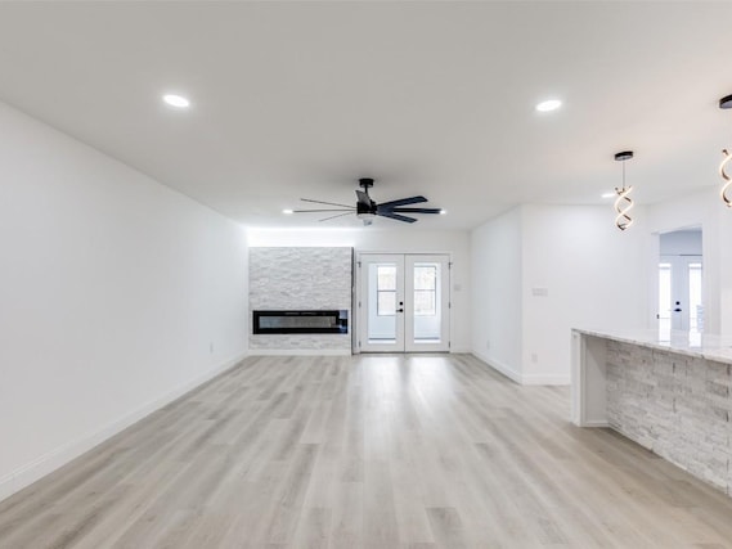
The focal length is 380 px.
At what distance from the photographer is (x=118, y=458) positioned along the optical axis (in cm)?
306

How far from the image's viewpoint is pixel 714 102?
2.47 metres

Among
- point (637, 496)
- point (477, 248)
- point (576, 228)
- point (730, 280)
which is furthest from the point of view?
point (477, 248)

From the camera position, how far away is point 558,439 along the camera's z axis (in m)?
3.51

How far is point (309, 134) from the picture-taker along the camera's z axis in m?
2.99

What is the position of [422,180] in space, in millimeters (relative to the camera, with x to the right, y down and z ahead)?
(627, -1042, 4275)

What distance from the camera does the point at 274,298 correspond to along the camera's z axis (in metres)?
7.74

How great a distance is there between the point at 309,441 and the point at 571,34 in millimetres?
3391

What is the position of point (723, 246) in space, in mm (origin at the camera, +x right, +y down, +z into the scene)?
(4180, -331, 4536)

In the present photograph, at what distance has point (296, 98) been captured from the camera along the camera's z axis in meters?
2.41

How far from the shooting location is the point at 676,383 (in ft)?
9.99

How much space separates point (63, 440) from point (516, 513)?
330 cm

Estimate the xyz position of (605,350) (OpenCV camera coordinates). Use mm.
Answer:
(2414, 766, 3906)

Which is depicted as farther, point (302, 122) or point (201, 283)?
point (201, 283)

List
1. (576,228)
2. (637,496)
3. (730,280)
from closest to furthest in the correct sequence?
(637,496) < (730,280) < (576,228)

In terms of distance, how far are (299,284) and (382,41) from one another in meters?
6.18

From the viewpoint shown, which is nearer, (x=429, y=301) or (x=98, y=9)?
(x=98, y=9)

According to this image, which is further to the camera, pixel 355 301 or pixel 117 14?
pixel 355 301

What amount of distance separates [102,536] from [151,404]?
2.20 m

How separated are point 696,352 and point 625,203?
3.72m

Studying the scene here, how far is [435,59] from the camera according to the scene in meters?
2.01

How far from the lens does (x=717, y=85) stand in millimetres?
2262

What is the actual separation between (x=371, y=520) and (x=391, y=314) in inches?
231
